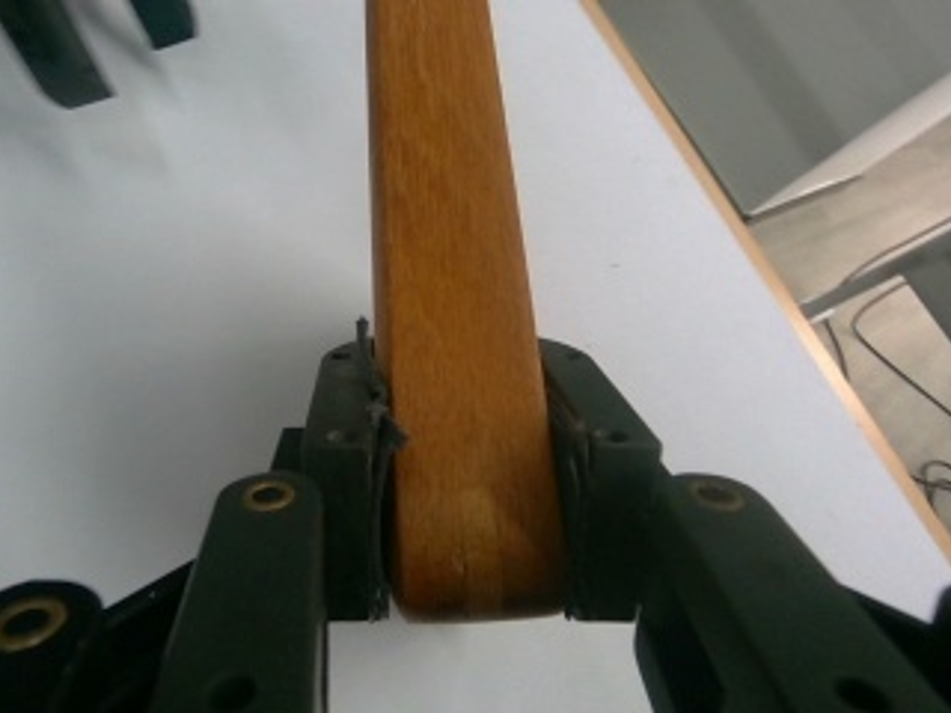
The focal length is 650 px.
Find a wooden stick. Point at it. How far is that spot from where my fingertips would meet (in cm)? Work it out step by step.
Where the fingertips would meet: at (447, 405), depth ≈ 11.2 cm
Wooden stick: at (479, 560), depth ≈ 8.3 cm
Forward = object depth − fingertip depth = 8.3 − 11.2 = -2.9 cm
Right of the fingertips ≈ 0.2 cm
Down from the fingertips ≈ 1.8 cm
Total distance = √(forward² + right² + down²) = √((-2.9)² + 0.2² + 1.8²) = 3.4 cm
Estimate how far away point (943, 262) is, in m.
1.40
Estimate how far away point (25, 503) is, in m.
0.19
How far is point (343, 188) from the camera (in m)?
0.30
